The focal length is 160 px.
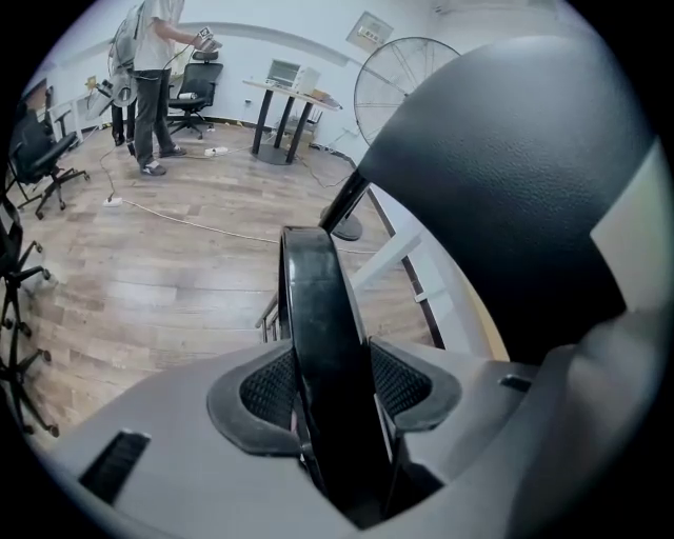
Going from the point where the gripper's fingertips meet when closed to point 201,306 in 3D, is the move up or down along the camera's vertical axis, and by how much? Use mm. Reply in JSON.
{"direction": "down", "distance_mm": 153}

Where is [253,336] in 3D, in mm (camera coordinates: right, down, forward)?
(-394, 347, 678)

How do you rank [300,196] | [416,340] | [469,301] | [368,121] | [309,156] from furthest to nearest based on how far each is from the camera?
[309,156] > [300,196] > [416,340] > [368,121] > [469,301]

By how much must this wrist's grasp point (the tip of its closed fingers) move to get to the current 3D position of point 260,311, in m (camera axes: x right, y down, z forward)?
(-0.391, 0.187, 0.646)

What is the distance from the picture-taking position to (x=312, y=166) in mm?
1856

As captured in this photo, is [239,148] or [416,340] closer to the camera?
[416,340]

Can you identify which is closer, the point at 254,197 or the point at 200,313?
the point at 200,313

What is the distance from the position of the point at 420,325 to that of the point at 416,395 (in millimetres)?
1423

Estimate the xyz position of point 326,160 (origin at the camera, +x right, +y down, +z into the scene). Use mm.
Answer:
(-125, -1610, 2196)

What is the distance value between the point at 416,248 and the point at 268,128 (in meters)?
2.76

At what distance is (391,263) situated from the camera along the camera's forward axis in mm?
488

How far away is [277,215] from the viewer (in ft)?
3.77

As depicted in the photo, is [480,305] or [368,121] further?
[368,121]

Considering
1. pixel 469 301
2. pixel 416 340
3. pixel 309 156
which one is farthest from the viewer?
pixel 309 156

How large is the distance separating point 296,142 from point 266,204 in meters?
0.96

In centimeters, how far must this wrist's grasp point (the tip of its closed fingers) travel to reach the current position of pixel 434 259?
32.7

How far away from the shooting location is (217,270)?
0.75 metres

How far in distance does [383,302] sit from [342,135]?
2688 millimetres

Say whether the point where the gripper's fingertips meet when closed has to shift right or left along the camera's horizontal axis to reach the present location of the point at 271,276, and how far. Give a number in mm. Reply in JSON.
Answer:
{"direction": "left", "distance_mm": 378}

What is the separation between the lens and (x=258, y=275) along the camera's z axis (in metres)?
0.85

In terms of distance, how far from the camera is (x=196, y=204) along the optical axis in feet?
2.85

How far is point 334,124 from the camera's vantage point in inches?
80.55

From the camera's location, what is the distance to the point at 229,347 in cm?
59.9

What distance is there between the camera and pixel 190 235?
2.483 ft

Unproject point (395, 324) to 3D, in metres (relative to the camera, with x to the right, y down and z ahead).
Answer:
(0.454, 0.455, 1.110)

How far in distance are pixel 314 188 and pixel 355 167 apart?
1322mm

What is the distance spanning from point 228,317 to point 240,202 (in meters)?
0.85
